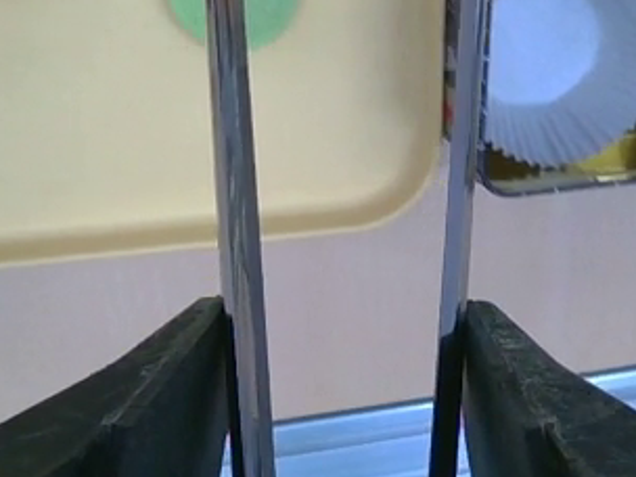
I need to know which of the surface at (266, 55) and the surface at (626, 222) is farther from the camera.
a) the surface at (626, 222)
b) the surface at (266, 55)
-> a
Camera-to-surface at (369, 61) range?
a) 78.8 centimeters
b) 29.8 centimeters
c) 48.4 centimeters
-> b
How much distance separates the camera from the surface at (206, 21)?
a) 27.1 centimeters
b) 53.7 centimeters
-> a
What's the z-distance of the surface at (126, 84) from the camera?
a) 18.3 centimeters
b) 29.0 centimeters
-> b
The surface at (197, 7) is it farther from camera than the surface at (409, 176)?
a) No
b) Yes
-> a
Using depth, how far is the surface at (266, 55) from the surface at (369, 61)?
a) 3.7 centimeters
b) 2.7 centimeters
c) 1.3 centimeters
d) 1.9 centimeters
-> a
